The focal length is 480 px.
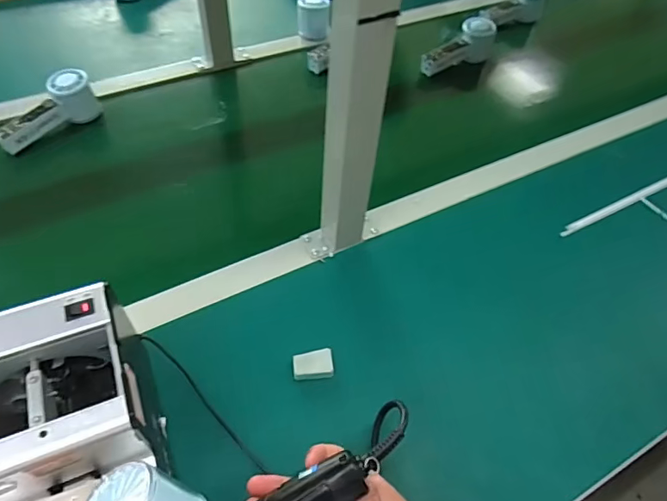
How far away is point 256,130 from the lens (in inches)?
37.67

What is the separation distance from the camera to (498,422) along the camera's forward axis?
505 mm

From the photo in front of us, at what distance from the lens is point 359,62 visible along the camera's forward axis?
1.310ft

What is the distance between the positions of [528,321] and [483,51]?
0.554 meters

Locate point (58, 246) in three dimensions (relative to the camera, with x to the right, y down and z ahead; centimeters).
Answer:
(-47.4, -0.7, 82.1)

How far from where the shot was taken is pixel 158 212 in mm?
944

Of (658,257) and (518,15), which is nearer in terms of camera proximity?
(658,257)

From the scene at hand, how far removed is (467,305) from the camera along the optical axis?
1.854ft

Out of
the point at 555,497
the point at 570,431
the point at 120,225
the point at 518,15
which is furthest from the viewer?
the point at 518,15

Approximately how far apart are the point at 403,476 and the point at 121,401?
261 millimetres

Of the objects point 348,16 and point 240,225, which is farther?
point 240,225

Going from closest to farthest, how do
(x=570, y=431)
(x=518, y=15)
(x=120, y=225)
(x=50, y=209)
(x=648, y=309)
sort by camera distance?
(x=570, y=431)
(x=648, y=309)
(x=50, y=209)
(x=120, y=225)
(x=518, y=15)

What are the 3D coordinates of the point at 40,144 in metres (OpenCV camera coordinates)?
(-0.433, -0.157, 0.705)

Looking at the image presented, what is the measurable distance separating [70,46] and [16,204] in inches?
15.68

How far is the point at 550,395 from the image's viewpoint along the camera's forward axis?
516 millimetres

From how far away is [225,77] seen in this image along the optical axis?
0.857m

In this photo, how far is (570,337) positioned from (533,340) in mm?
42

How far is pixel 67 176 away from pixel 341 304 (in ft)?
1.702

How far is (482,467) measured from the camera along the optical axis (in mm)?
469

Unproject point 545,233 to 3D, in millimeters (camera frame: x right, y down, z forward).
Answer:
(282, -23, 643)

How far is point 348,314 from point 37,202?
549mm

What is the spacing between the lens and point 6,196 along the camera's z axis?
713mm

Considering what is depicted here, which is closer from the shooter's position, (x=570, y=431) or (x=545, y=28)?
(x=570, y=431)
